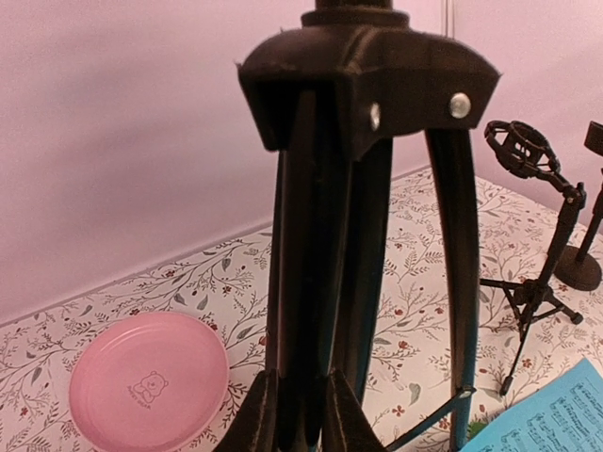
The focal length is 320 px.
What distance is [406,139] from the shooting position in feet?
2.469

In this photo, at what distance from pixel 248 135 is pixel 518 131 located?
415 mm

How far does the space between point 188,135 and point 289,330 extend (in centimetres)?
47.4

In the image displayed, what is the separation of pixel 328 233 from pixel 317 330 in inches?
0.91

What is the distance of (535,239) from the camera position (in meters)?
0.490

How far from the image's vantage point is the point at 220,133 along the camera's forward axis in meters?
0.507

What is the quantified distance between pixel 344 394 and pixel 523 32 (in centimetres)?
82.9

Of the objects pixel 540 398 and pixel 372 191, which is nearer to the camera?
pixel 372 191

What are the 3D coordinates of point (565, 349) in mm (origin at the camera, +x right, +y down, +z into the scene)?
(341, 163, 288)

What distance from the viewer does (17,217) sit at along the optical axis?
1.194 feet

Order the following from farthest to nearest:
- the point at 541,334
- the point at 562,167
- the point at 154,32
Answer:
the point at 562,167
the point at 154,32
the point at 541,334

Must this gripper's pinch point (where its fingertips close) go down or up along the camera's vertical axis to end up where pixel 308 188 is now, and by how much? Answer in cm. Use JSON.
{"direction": "up", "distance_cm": 5.8}

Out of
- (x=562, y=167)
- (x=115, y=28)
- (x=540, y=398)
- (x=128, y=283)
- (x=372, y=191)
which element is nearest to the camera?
(x=372, y=191)

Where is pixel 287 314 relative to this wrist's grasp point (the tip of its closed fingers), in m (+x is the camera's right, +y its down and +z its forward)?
(-0.003, -0.032, -0.027)

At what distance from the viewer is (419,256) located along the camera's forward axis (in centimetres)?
48.7

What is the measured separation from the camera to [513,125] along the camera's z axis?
11.16 inches

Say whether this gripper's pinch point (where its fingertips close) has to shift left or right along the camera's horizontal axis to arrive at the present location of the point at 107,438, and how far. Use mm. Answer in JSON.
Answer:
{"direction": "left", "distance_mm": 198}

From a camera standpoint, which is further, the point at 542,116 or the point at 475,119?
the point at 542,116

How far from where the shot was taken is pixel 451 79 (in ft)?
0.206

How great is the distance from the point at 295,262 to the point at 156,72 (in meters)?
0.467

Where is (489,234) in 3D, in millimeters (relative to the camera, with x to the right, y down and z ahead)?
(351, 24, 520)

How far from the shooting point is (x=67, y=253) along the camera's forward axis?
43.1 cm

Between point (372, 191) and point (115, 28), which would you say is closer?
point (372, 191)

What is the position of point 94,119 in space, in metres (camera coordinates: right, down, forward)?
(-0.296, -0.149, 0.387)

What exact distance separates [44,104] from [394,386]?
1.880 ft

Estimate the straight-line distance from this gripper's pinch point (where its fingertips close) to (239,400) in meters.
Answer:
0.253

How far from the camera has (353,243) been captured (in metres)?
0.090
